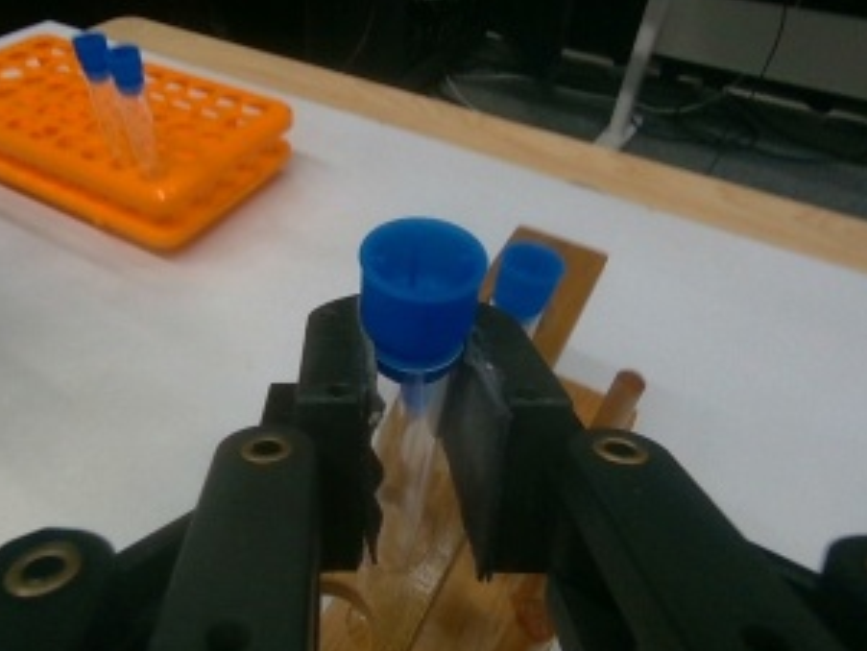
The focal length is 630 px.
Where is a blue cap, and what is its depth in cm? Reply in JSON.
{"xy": [424, 263], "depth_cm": 6.9}
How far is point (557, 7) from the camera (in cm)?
153.9
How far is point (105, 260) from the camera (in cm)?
35.9
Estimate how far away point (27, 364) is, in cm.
30.3
